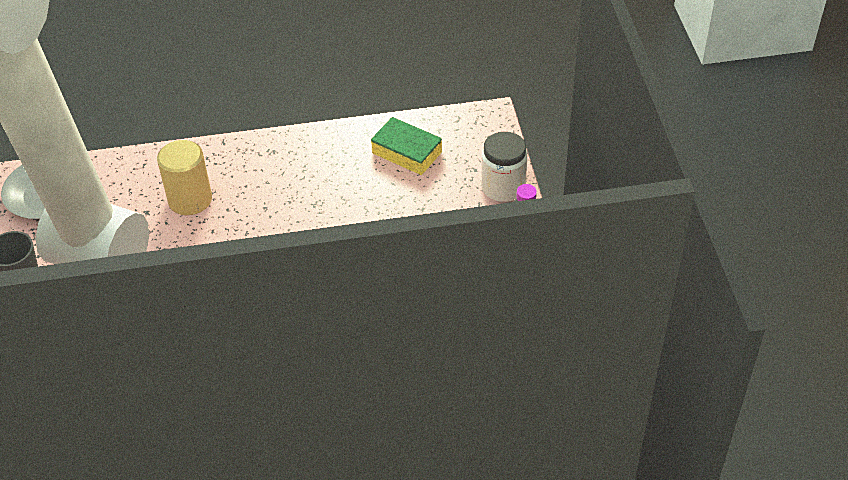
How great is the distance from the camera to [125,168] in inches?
84.88

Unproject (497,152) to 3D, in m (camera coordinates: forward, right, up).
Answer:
(2.023, 0.119, 0.141)

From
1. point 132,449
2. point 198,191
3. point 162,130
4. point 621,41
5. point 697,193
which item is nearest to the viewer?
point 132,449

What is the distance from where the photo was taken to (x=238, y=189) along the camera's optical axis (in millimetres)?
2118

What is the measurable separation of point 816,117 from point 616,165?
4.526 feet

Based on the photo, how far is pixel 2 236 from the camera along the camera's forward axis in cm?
192.3

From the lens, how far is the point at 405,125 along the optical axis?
7.091ft

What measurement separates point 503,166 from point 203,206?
0.501 metres

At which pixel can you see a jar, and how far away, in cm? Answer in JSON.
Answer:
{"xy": [503, 166], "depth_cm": 202.3}

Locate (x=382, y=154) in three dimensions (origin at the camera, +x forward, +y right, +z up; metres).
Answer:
(2.151, -0.071, 0.147)

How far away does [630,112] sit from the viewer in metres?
1.922

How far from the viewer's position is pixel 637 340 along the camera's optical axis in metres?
1.498

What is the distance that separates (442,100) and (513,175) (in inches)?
50.81

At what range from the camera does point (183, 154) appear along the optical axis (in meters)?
2.020

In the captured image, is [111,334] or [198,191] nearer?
[111,334]

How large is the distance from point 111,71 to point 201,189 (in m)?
1.481

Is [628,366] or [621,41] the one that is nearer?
[628,366]

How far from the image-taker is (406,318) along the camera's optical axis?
1392mm
